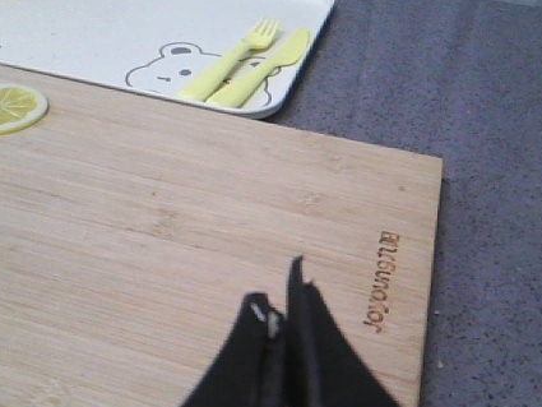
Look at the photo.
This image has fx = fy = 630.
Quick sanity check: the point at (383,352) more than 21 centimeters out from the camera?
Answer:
yep
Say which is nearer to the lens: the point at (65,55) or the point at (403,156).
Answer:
point at (403,156)
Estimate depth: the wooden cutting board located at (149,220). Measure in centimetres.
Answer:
34.1
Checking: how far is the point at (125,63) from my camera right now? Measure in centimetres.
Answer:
50.4
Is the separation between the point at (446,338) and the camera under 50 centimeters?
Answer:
yep
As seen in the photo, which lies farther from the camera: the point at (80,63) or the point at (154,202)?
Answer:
point at (80,63)
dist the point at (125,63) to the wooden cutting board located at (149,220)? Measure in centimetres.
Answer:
21.0
